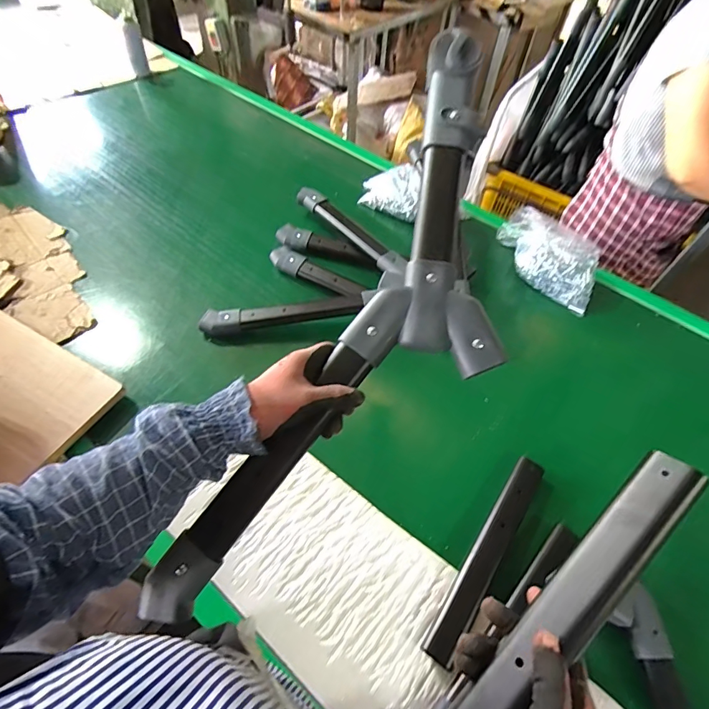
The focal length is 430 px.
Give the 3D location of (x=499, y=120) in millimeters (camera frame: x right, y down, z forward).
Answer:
(516, -829, 1512)

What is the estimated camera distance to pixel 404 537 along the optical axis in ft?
2.115

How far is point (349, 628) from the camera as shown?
0.576 meters

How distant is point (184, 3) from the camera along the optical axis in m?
1.758

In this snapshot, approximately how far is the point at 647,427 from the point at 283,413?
0.739m

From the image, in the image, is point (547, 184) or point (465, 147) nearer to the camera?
point (465, 147)

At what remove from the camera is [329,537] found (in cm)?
64.2

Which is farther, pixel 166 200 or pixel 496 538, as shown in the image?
pixel 166 200

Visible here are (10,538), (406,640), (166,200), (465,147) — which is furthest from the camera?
(166,200)

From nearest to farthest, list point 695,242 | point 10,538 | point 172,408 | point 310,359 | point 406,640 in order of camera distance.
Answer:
point 10,538 < point 172,408 < point 310,359 < point 406,640 < point 695,242

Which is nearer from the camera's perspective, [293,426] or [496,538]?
[293,426]

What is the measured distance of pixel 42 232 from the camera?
0.979 m

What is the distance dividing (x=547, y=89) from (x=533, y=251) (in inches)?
40.39

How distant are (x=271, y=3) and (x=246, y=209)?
1.399 meters

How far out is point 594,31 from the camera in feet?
4.638

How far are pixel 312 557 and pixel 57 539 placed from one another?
1.208 ft

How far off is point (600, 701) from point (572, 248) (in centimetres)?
82.3

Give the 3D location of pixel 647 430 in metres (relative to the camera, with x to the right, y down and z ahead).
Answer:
(0.550, 0.143, 0.802)

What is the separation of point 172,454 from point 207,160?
1.096 metres

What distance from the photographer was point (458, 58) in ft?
1.706

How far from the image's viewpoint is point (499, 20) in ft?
7.320

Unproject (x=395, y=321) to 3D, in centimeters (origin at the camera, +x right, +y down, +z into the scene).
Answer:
(4.5, -3.5, 46.1)

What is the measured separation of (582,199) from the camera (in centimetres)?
109.8
